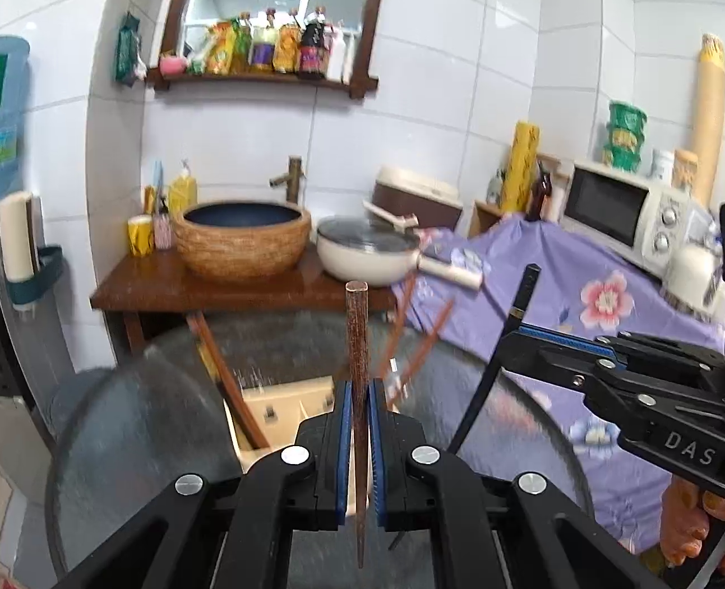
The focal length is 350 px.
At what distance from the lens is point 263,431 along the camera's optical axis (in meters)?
0.306

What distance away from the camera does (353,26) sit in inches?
36.21

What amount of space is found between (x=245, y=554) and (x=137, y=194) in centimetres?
120.9

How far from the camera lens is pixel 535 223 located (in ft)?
3.364

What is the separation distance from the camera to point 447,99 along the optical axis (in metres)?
1.123

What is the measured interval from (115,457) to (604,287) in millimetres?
1083

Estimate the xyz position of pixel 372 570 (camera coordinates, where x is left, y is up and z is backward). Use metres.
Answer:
(-0.011, -0.287, -0.273)

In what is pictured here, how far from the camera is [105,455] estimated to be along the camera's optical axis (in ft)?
1.056

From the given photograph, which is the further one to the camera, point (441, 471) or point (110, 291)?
point (110, 291)

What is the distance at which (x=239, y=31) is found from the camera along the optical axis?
0.774m

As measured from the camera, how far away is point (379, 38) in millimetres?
961

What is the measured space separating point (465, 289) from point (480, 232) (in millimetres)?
581

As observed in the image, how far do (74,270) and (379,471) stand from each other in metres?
0.962

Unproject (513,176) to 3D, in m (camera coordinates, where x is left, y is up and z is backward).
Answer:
(-0.569, 0.447, -1.155)

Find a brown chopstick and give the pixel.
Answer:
[357,327]

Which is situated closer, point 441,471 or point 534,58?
point 441,471

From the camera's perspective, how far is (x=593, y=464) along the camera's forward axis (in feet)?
1.923

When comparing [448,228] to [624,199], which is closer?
[624,199]
